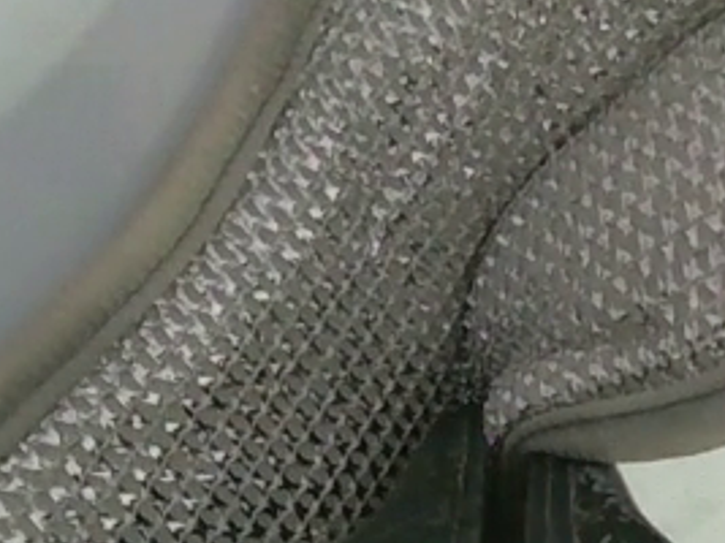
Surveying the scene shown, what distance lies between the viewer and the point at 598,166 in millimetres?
127

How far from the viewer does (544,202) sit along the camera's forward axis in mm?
130

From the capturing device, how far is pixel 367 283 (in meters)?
0.135

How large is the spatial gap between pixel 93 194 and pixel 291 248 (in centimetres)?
4.8

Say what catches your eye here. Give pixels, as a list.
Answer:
- grey mesh cloth [468, 253]

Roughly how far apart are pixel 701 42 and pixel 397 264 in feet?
0.139

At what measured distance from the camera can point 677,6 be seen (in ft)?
0.421

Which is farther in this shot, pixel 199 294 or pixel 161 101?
pixel 161 101

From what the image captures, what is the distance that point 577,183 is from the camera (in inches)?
5.05

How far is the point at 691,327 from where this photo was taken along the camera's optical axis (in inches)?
4.65

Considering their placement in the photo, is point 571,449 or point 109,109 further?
point 109,109

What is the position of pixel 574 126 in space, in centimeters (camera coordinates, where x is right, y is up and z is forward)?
(2.5, 1.7, 13.3)

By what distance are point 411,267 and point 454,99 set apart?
0.066ft

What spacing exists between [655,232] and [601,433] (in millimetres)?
22

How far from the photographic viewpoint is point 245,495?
13.3 cm

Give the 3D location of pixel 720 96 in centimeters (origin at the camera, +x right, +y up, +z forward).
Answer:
(3.9, 1.9, 12.2)

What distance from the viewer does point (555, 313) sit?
0.126 meters
